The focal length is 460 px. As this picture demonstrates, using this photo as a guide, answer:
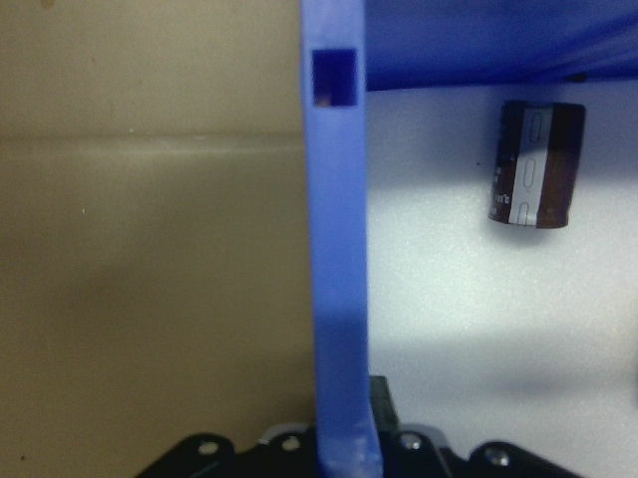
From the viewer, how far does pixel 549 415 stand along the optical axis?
0.278m

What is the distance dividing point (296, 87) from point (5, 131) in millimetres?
159

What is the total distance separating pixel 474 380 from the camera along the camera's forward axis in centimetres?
26.1

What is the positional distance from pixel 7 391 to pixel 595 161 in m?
0.351

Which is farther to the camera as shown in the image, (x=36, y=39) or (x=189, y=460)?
(x=36, y=39)

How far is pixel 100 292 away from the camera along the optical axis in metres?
0.264

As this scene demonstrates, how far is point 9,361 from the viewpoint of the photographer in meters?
0.265

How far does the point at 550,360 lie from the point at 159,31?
286 millimetres

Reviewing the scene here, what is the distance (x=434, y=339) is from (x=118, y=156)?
198 mm

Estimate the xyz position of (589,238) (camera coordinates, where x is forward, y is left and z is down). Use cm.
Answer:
(25.0, -14.5, 0.0)

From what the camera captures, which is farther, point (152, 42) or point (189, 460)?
point (152, 42)

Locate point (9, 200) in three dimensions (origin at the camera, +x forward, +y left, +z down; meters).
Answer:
(0.252, 0.172, -0.021)

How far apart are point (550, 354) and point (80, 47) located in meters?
0.311

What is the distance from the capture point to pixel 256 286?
0.268 metres

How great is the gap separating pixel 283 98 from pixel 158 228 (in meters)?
0.101

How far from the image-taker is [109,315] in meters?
0.264

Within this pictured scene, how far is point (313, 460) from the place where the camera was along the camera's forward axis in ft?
0.350

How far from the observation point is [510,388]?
27.1 centimetres

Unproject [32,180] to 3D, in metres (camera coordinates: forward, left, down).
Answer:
(0.252, 0.159, -0.032)

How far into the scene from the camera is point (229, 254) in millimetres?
264

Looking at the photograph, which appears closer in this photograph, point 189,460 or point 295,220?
point 189,460
